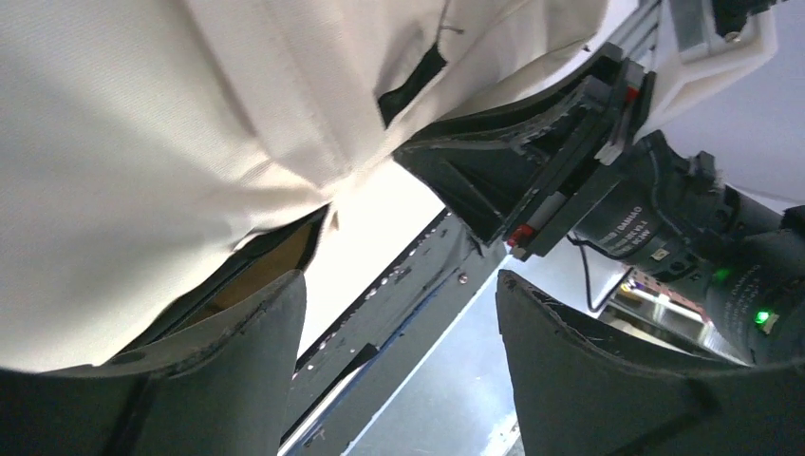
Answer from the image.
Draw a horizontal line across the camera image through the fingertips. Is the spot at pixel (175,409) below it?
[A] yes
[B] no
[A] yes
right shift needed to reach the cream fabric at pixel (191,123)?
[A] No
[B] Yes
[A] No
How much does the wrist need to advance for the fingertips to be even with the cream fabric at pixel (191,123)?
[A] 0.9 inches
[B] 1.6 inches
[A] 0.9 inches
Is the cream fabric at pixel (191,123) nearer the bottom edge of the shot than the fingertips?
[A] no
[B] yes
[A] no
